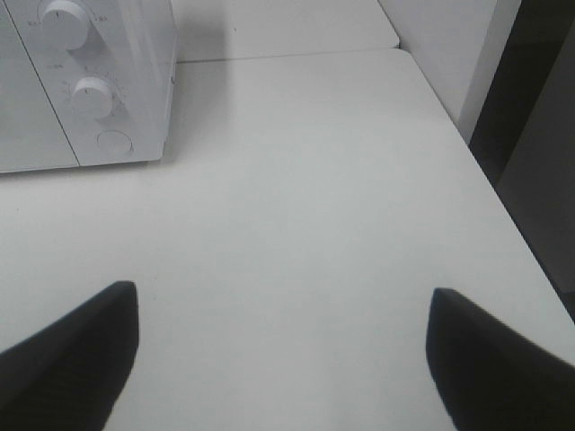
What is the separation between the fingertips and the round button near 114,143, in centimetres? 42.7 centimetres
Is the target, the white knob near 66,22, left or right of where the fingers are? Left
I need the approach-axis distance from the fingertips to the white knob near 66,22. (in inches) 12.3 inches
